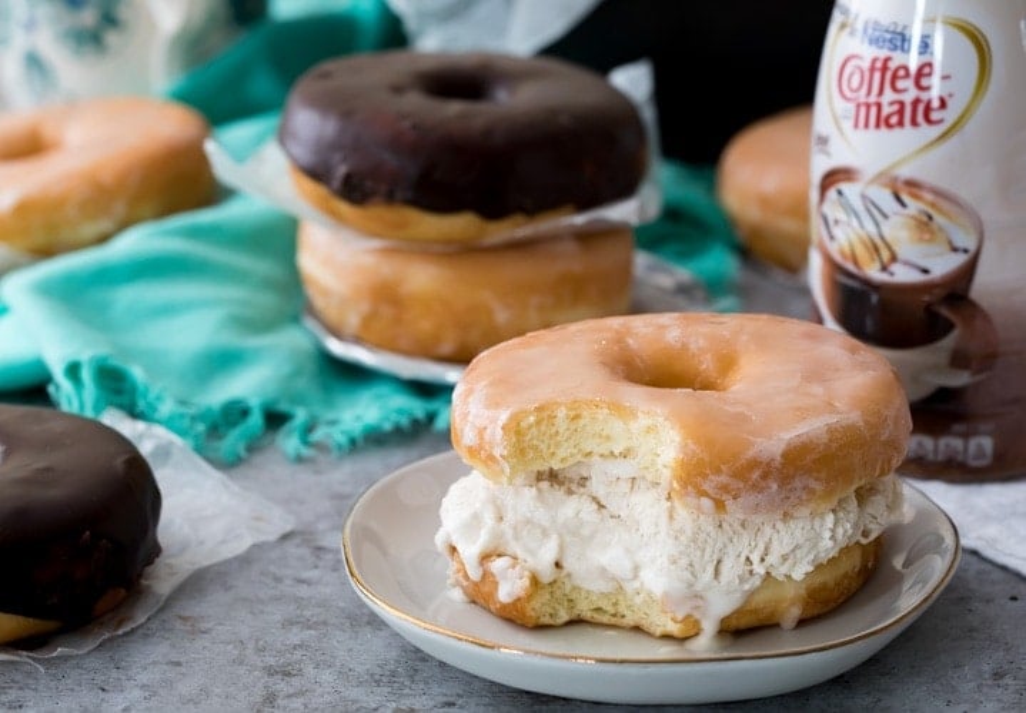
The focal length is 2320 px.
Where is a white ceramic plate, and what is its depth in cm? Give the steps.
Pixel: (625, 653)
Endpoints: (356, 589), (899, 632)
Span in the image = √((899 − 356)² + (632 − 589)²) = 545 px
Actual span ≈ 11.1 cm
Distance = focal length × actual span ÷ span in the image = 2320 × 11.1 ÷ 545 = 47.3 cm
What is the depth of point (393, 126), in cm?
63.2
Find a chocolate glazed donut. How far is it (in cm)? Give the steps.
Pixel: (463, 133)
Endpoints: (283, 121), (645, 144)
Span in the image = √((645 − 283)² + (144 − 121)²) = 363 px
Actual span ≈ 10.0 cm
Distance = focal length × actual span ÷ span in the image = 2320 × 10.0 ÷ 363 = 63.9 cm
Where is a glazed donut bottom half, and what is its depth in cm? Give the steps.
Pixel: (651, 606)
Endpoints: (475, 602), (865, 581)
Span in the image = √((865 − 475)² + (602 − 581)²) = 391 px
Actual span ≈ 8.0 cm
Distance = focal length × actual span ÷ span in the image = 2320 × 8.0 ÷ 391 = 47.5 cm
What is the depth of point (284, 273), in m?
0.732
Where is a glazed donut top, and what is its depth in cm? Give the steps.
Pixel: (691, 408)
Endpoints: (455, 395), (909, 421)
Span in the image = √((909 − 455)² + (421 − 395)²) = 455 px
Actual span ≈ 9.3 cm
Distance = focal length × actual span ÷ span in the image = 2320 × 9.3 ÷ 455 = 47.4 cm
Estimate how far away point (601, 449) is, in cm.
47.4
